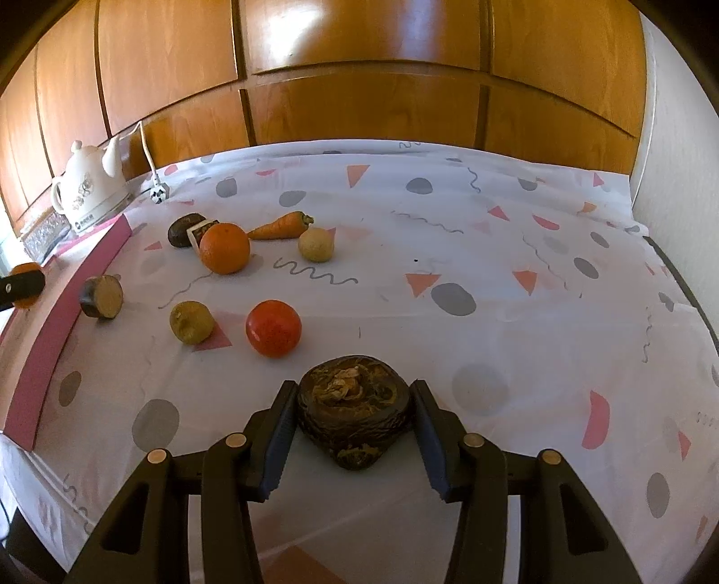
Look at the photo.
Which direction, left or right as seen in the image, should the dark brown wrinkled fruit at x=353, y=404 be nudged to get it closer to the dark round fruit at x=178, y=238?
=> Left
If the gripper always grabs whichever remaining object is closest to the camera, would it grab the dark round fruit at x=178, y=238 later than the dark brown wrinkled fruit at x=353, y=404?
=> Yes
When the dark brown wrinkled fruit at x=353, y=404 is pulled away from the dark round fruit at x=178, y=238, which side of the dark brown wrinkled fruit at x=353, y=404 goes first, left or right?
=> Right
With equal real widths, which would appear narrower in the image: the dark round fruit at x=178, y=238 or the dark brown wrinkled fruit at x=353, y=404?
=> The dark round fruit
